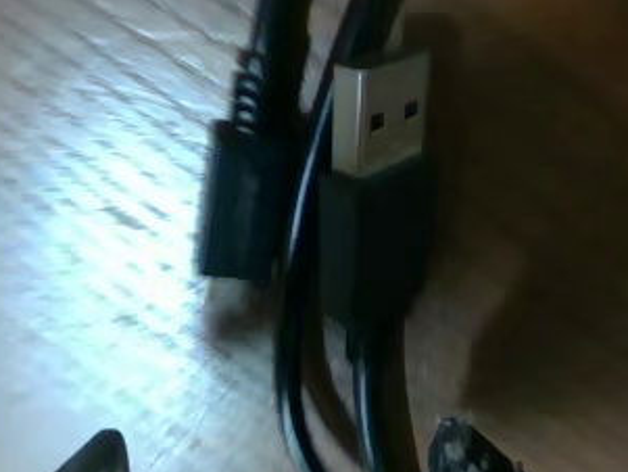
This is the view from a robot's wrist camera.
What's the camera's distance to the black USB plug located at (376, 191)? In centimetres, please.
8.4 cm
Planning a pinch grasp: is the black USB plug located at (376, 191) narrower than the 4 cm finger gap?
yes
